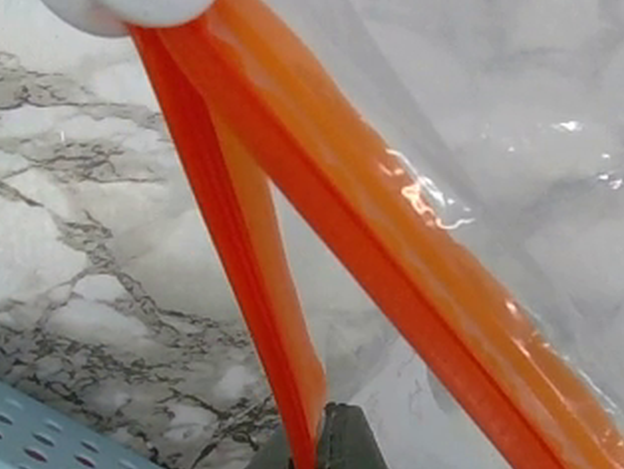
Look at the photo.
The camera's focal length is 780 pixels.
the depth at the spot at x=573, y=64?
~30.0 cm
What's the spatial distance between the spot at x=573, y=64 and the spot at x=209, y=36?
~23.1 cm
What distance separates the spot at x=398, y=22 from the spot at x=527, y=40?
~5.0 cm
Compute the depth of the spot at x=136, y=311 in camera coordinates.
~29.3 cm
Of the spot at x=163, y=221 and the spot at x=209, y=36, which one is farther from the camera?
the spot at x=163, y=221
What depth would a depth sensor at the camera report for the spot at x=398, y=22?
~29.0 cm
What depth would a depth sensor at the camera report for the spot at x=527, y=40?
~29.7 cm
